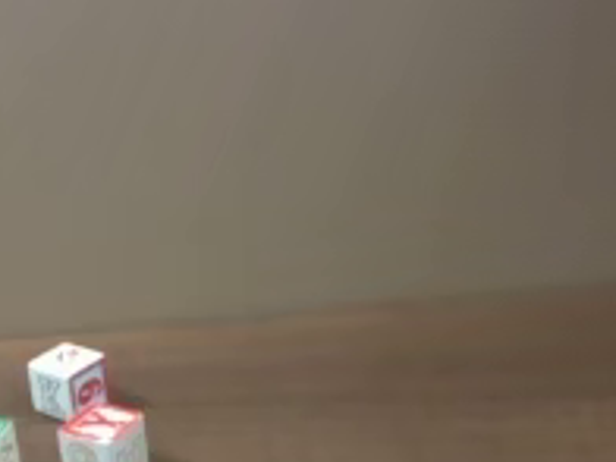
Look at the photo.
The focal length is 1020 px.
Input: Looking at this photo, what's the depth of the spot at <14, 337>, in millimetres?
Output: 620 millimetres
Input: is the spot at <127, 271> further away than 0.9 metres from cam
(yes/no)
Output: no
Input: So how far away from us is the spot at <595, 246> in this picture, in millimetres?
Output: 656 millimetres
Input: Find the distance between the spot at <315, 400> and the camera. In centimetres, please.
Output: 53.1 centimetres
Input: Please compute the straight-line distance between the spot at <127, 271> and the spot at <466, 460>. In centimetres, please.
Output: 24.2 centimetres
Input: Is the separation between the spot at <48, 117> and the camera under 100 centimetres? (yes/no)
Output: yes
